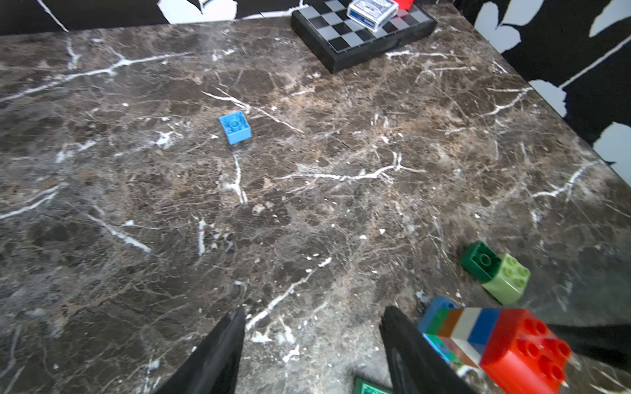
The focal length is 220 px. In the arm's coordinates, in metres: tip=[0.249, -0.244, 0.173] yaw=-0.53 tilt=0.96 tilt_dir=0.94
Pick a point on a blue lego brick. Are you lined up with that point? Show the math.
Blue lego brick: pixel (235, 125)
Spot straight below the gripper: (288, 316)
Error right in the picture ≈ -0.084 m
Error up in the picture ≈ 0.221 m
Picture right, in the arm's axes = (cos(yaw), sin(yaw)) = (cos(-0.53), sin(-0.53)) = (0.863, -0.506)
Picture up, in the arm's axes = (-sin(yaw), cos(yaw)) = (0.506, 0.863)
Move = error right × picture right + error up × picture up = -0.084 × (0.863, -0.506) + 0.221 × (0.506, 0.863) = (0.039, 0.233) m
Goal = tip + move = (0.249, -0.244) + (0.039, 0.233) = (0.288, -0.011) m
Distance to move = √(0.039² + 0.233²) = 0.236 m
Lined up (within 0.02 m)? 0.236 ≥ 0.02, so no
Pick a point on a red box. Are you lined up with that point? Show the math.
Red box: pixel (524, 357)
Spot straight below the gripper: (288, 316)
Error right in the picture ≈ 0.144 m
Error up in the picture ≈ -0.022 m
Picture right, in the arm's axes = (cos(yaw), sin(yaw)) = (cos(-0.53), sin(-0.53)) = (0.863, -0.506)
Picture up, in the arm's axes = (-sin(yaw), cos(yaw)) = (0.506, 0.863)
Move = error right × picture right + error up × picture up = 0.144 × (0.863, -0.506) + (-0.022) × (0.506, 0.863) = (0.113, -0.092) m
Goal = tip + move = (0.249, -0.244) + (0.113, -0.092) = (0.362, -0.336) m
Distance to move = √(0.113² + (-0.092)²) = 0.146 m
Lined up (within 0.02 m)? 0.146 ≥ 0.02, so no
